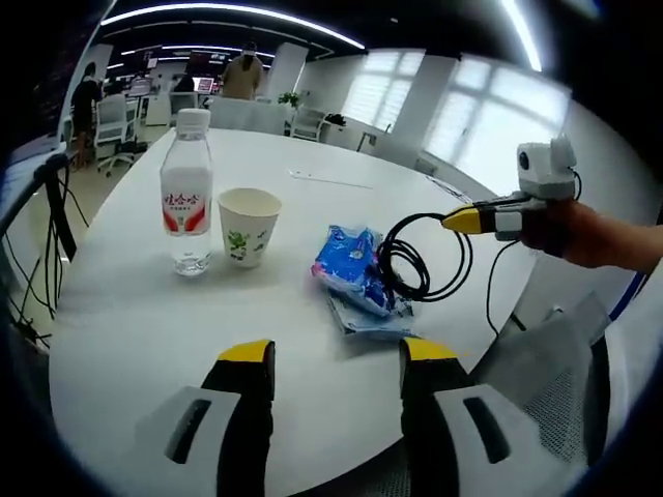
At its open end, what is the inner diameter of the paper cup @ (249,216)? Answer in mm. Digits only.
60
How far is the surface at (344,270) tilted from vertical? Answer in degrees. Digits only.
78
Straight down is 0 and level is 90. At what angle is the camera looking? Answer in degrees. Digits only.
56
